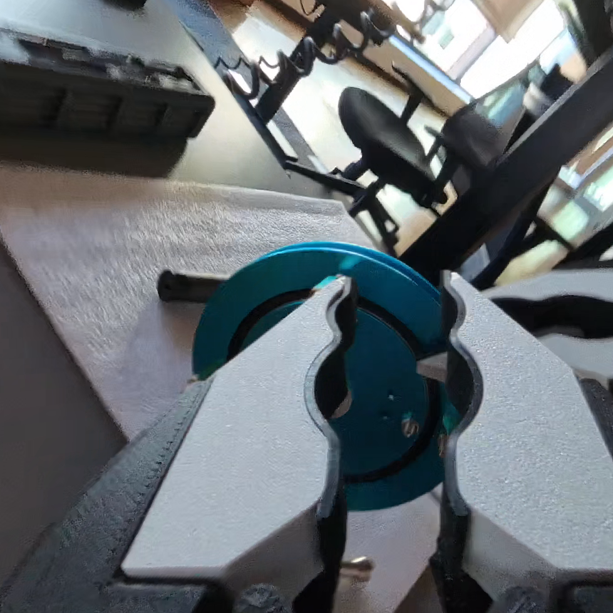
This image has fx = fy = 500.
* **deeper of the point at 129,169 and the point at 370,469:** the point at 129,169
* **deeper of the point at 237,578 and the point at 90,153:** the point at 90,153
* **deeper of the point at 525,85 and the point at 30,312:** the point at 525,85
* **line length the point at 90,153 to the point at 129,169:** 0.9 inches
